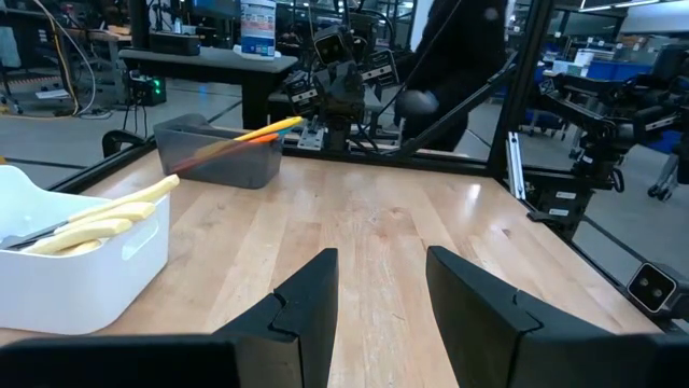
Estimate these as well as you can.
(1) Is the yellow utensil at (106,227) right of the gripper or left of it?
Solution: Left.
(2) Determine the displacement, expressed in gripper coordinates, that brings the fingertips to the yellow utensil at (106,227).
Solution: Left by 18.6 cm, then down by 5.1 cm, then forward by 13.1 cm.
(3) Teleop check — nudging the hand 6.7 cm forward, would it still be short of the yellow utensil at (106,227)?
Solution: Yes.
